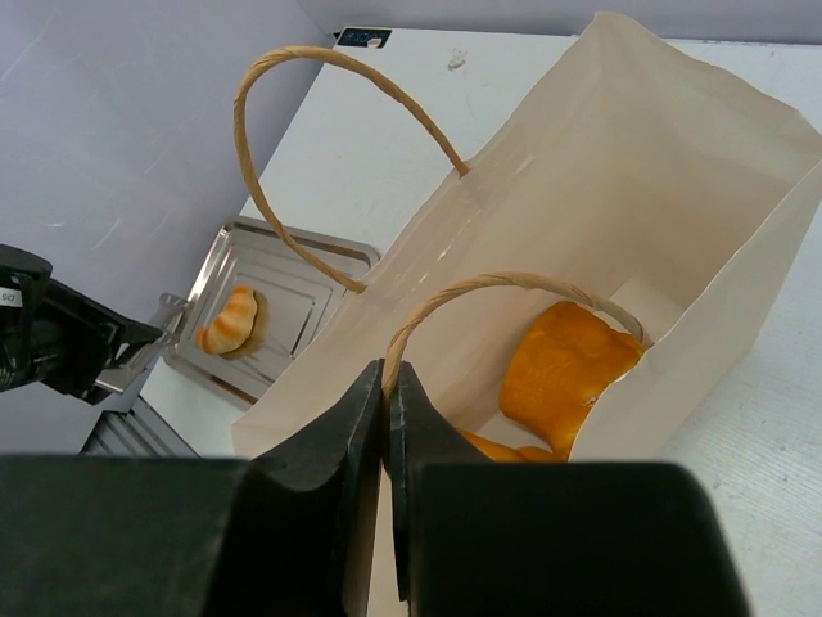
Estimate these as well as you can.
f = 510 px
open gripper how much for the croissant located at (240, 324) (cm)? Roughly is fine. 7cm
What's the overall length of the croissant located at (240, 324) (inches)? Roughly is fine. 4in
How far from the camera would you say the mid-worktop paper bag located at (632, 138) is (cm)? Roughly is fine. 28cm
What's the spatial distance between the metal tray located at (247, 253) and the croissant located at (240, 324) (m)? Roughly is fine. 0.13m
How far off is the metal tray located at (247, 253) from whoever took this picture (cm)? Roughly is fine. 78cm
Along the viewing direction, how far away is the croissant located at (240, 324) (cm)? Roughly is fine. 70cm
